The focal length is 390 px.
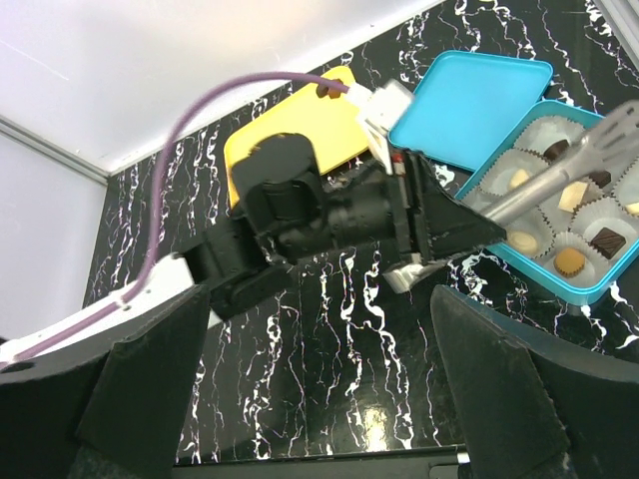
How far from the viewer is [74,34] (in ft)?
2.38

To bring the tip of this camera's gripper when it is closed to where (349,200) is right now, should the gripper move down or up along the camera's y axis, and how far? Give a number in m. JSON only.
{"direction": "up", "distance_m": 0.058}

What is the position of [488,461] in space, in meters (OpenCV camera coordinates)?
(0.042, 0.055, 0.098)

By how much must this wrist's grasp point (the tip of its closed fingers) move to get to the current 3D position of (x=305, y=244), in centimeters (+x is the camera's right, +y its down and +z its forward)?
(-1.5, -1.8, 20.3)

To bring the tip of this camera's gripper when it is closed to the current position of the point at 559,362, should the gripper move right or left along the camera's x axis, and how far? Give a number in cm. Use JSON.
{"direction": "right", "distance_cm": 4.7}

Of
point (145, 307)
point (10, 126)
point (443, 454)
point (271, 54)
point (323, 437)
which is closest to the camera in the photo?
point (145, 307)

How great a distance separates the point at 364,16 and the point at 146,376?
2.649ft

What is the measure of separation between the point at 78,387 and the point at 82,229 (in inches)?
43.23

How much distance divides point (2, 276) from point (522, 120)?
101.8 centimetres

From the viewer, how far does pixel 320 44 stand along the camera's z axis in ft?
2.58

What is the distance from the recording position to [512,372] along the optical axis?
3.35 inches

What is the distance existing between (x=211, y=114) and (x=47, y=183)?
1.484 feet

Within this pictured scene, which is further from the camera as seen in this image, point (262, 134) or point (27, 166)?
point (27, 166)

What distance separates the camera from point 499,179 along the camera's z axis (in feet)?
1.66

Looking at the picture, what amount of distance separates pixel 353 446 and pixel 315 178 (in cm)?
36.3

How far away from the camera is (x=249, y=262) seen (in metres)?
0.33

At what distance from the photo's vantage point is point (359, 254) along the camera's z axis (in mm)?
587

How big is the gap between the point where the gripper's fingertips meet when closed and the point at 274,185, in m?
0.16

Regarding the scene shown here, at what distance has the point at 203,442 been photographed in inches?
23.67

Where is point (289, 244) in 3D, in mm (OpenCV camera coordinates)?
(-31, 1, 350)

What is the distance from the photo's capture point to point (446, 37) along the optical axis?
0.66 metres

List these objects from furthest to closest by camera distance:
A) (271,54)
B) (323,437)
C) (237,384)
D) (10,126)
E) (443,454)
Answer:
1. (10,126)
2. (271,54)
3. (237,384)
4. (323,437)
5. (443,454)

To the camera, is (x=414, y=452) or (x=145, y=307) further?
(x=414, y=452)

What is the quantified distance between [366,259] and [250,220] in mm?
299

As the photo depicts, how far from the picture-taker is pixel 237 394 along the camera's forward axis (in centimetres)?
60.3

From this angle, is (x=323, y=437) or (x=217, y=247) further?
(x=323, y=437)

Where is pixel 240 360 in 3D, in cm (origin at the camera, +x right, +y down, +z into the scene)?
(-13.3, 18.7, 62.3)
